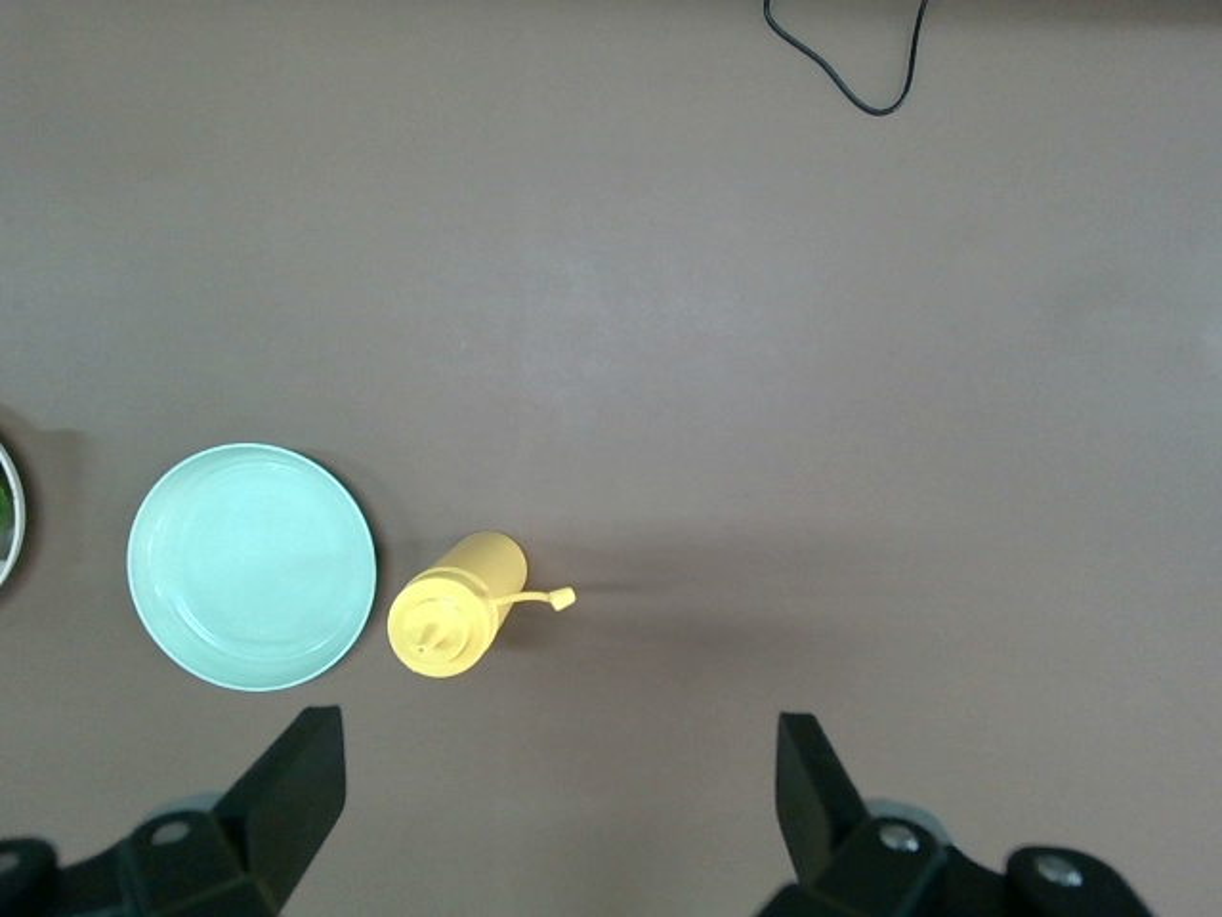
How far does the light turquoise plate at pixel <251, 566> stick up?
2.1 centimetres

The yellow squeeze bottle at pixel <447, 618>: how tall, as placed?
17.2 centimetres

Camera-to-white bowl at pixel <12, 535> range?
58.5 centimetres

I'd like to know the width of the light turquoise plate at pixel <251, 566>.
19.8 centimetres

